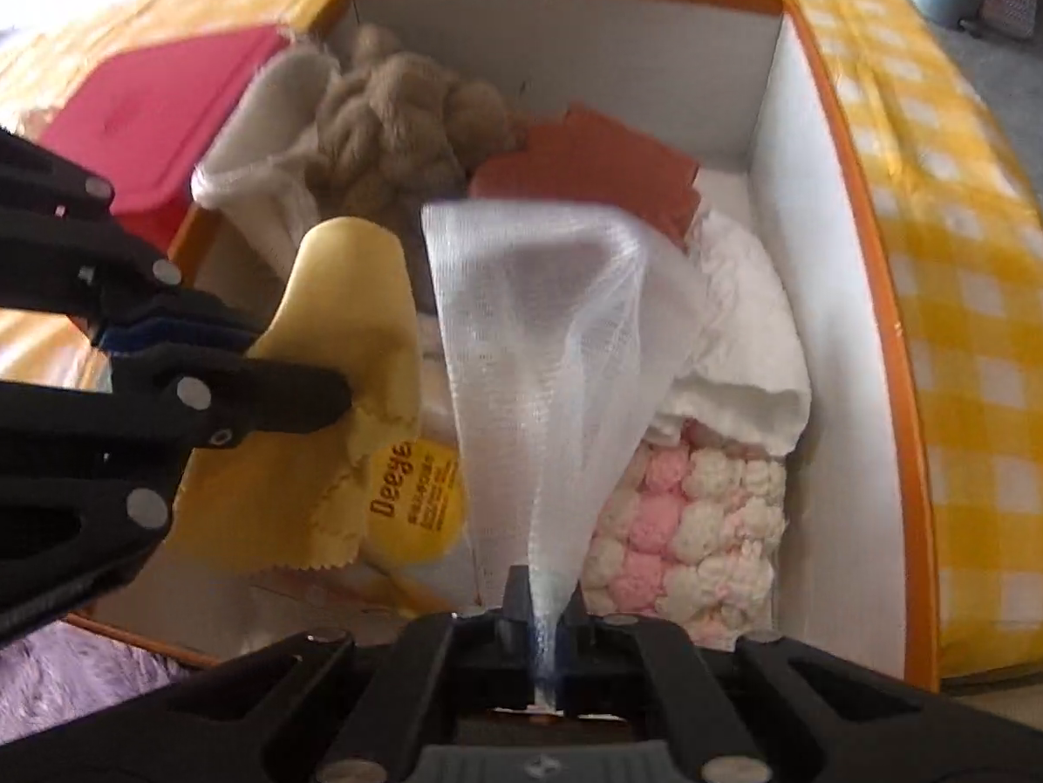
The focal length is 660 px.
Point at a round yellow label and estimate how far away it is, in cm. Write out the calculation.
Position in the image: (416, 493)
Opposite edges: (409, 564), (426, 438)
Span in pixels = √((426 − 409)² + (564 − 438)²) = 127 px
Real span ≈ 4.1 cm
Depth = focal length × real span / span in pixels = 660 × 4.1 / 127 = 21.3 cm
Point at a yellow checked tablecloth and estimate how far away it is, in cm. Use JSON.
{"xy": [992, 264], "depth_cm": 31.4}
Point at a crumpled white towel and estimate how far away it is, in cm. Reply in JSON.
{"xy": [739, 341], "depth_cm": 22.2}
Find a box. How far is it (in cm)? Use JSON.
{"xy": [843, 132], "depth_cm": 19.6}
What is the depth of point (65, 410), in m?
0.087
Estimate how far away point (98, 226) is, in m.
0.116
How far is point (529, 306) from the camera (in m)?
0.162
